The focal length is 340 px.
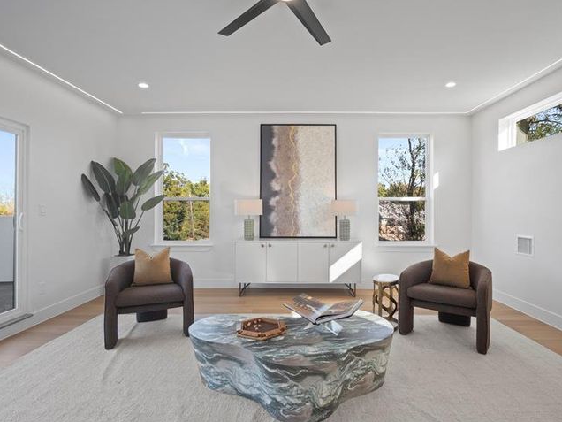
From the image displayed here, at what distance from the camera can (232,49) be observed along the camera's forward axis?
3.15 metres

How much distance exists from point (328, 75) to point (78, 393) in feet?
11.6

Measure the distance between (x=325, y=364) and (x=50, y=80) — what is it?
4250 mm

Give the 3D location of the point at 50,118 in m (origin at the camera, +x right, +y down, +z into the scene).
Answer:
(-2.63, -1.06, 4.05)

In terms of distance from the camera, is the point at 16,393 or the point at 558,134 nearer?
the point at 16,393

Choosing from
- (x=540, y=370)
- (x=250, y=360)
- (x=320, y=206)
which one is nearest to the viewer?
(x=250, y=360)

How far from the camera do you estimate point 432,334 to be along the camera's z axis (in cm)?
326

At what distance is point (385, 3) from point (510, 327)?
3.30m

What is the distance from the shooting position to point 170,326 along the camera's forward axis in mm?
3580

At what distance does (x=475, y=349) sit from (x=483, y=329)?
23 centimetres

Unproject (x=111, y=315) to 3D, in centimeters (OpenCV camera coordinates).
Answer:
(-145, 90, 304)

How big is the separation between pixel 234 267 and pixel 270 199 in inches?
44.8

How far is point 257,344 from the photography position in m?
2.15

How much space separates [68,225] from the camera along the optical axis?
4.33m

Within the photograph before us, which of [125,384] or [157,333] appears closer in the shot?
[125,384]

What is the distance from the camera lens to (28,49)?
127 inches

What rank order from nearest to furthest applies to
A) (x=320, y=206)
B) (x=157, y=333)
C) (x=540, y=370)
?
1. (x=540, y=370)
2. (x=157, y=333)
3. (x=320, y=206)

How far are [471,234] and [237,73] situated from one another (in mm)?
4083

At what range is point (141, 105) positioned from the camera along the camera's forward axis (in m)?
4.89

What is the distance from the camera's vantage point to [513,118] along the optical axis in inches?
168

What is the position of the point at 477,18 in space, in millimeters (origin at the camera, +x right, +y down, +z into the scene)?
(1519, -1484, 2554)

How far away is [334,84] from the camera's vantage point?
3.95 m

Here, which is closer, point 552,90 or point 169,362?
point 169,362
